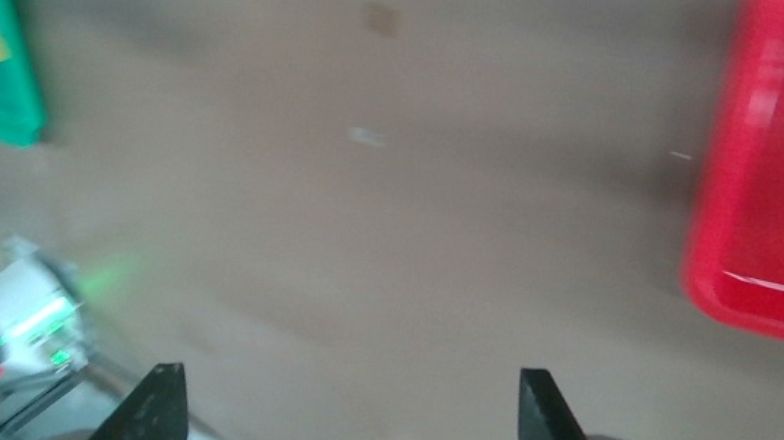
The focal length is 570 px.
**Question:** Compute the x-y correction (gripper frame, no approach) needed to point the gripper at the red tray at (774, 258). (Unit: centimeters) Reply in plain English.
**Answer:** To line the gripper up with the red tray at (774, 258) in its own frame, it should move 28.7 centimeters to the right and 2.9 centimeters down.

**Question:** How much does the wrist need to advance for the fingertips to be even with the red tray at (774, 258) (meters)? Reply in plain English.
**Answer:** Projected onto the approach axis, the distance from the fingertips to the red tray at (774, 258) comes to 0.237 meters.

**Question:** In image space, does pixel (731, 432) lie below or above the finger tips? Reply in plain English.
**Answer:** Pixel (731, 432) appears below the finger tips in the shot.

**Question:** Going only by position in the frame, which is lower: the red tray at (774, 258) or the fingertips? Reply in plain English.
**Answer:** In the frame, the fingertips appear lower than the red tray at (774, 258).

